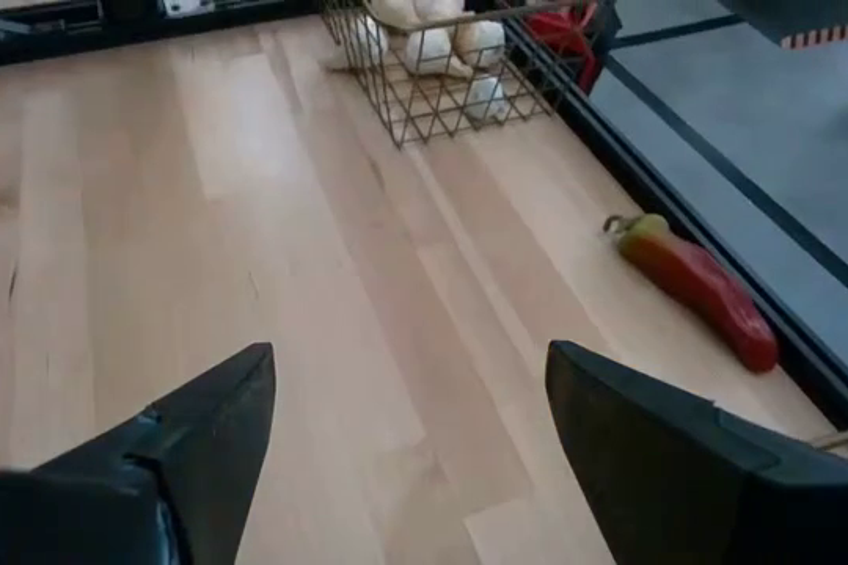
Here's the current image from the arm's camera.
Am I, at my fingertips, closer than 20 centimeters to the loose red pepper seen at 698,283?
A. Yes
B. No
B
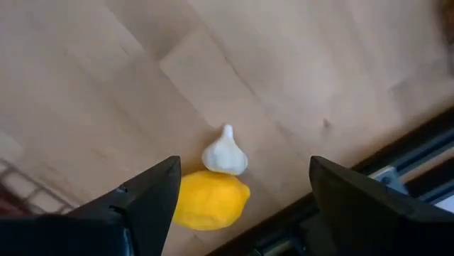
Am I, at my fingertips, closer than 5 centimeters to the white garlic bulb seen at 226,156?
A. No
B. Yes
A
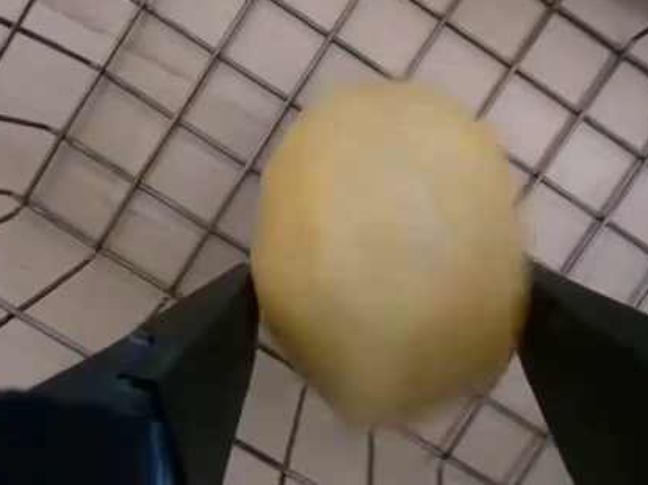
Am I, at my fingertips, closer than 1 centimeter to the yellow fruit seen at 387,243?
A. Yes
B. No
B
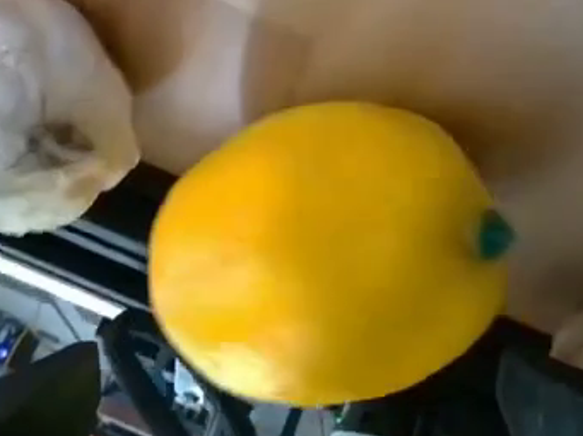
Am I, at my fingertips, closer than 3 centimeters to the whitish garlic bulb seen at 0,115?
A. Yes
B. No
B
